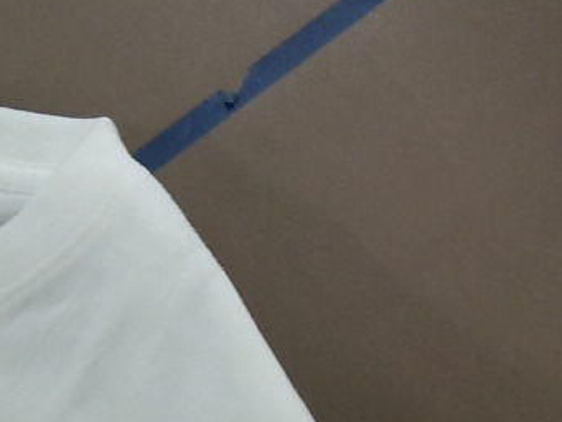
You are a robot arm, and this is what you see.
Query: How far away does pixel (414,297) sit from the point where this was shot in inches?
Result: ~9.0in
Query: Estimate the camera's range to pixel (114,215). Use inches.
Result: ~9.3in
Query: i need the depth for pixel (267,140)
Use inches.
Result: ~9.9in
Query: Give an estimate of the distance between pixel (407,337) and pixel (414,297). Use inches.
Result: ~0.5in
